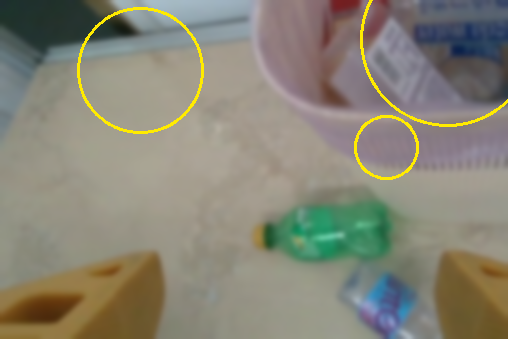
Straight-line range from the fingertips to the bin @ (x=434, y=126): 0.131 meters.
